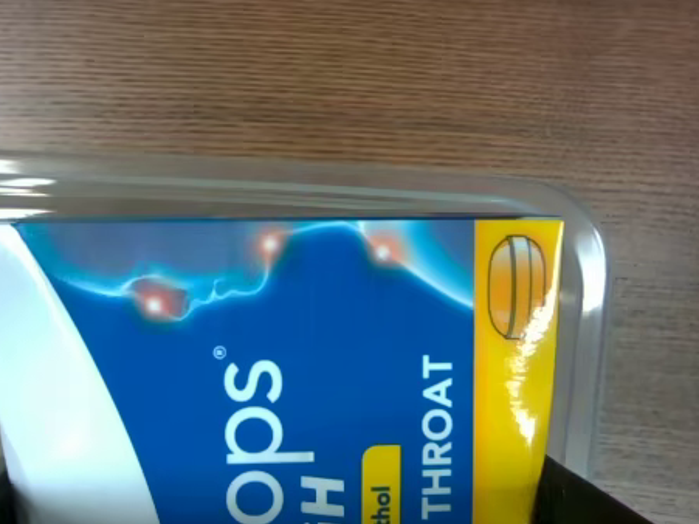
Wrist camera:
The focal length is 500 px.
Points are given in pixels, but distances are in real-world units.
How much distance lies between pixel [346, 72] and pixel [213, 160], point to point? Use a full sentence.
=> A string stretched from pixel [346, 72] to pixel [213, 160] would measure 6.2 cm.
Not the pixel distance, the real one: how far is pixel [304, 489] from pixel [391, 189]? Use a full sentence.
=> As the crow flies, pixel [304, 489] to pixel [391, 189] is 14.8 cm.
What depth does the camera see pixel [304, 489] at? Use a full sentence.
=> Measured from the camera, pixel [304, 489] is 6.9 cm away.
What is the distance between the camera and pixel [346, 72]? Use a full sentence.
=> As far as I can tell, pixel [346, 72] is 19.6 cm from the camera.
Can you see whether pixel [372, 267] or pixel [391, 189] is farther from the camera? Use a full sentence.
=> Between pixel [372, 267] and pixel [391, 189], the greater distance from the camera belongs to pixel [391, 189].
Which is at a greater distance from the camera, pixel [197, 281] or pixel [213, 160]? Use a full sentence.
=> Of pixel [197, 281] and pixel [213, 160], the camera is farther from pixel [213, 160].
how far away is pixel [292, 470] from the camera in this shot
Use a full sentence.
=> The z-distance from the camera to pixel [292, 470] is 6.9 cm.
